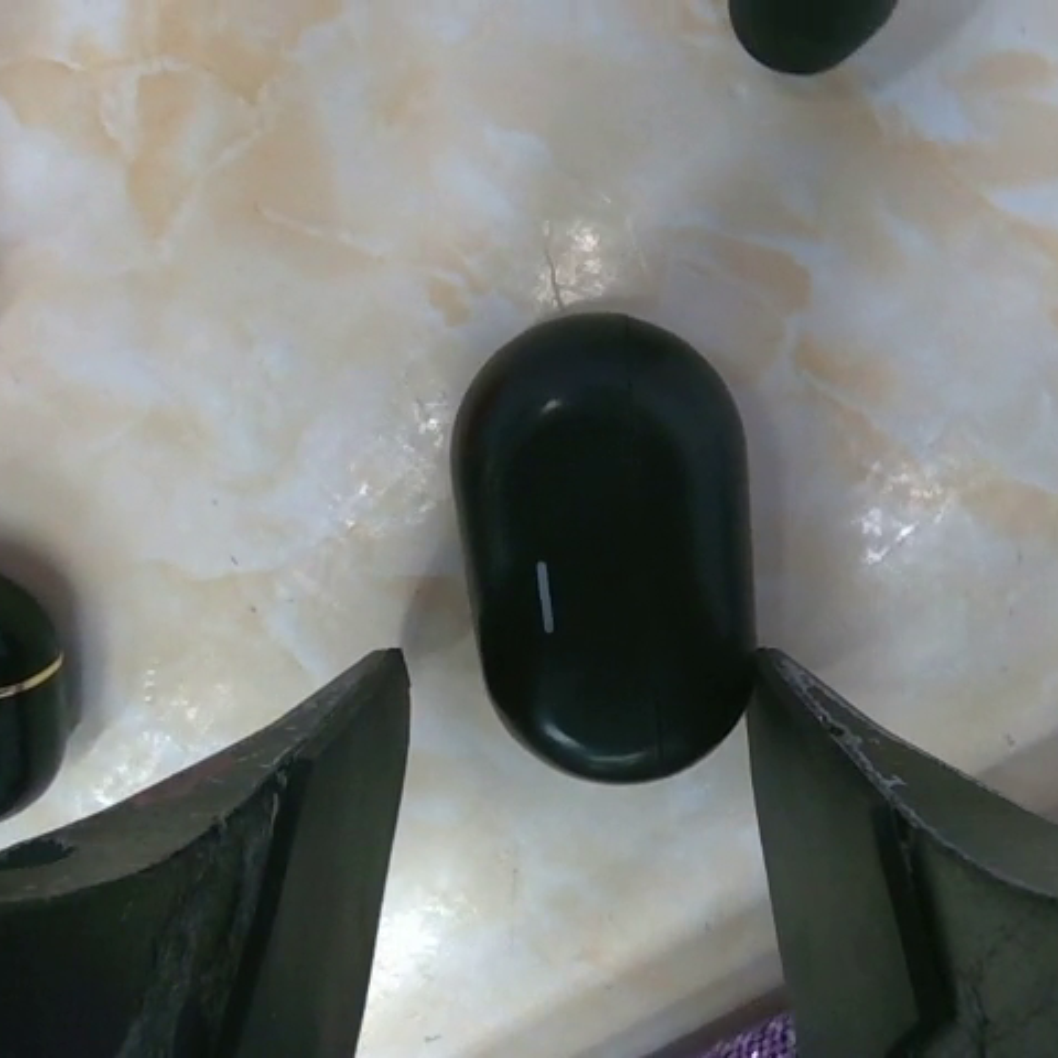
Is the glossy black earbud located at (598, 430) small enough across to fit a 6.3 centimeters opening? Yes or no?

Yes.

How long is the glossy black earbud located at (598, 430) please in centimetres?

Roughly 6.3 centimeters.

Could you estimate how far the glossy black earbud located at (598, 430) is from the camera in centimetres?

Roughly 11.9 centimeters.

